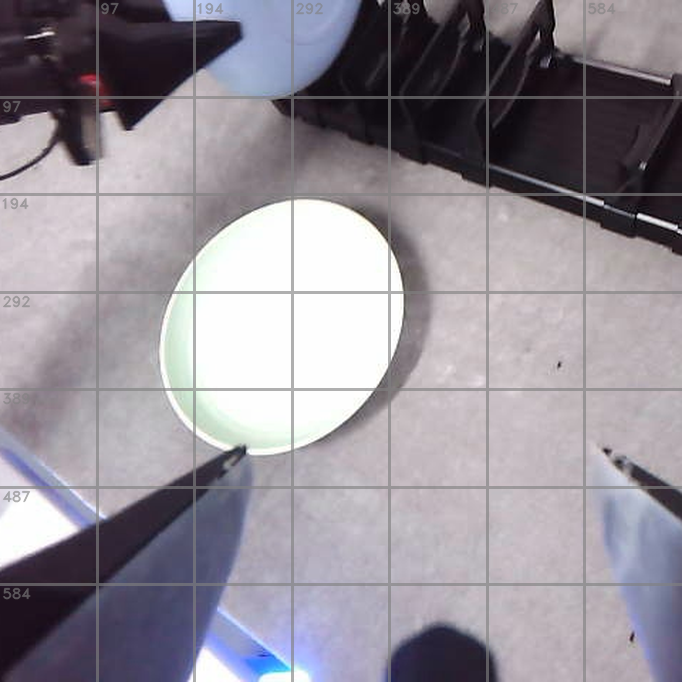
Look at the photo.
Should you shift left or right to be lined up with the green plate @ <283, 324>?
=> Left
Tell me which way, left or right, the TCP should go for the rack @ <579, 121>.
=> Right
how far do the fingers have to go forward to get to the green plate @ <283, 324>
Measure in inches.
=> Roughly 14.0 in
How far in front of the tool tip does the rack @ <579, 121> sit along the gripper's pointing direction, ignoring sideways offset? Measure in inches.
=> Roughly 14.9 in
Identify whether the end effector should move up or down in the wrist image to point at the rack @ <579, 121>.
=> Up
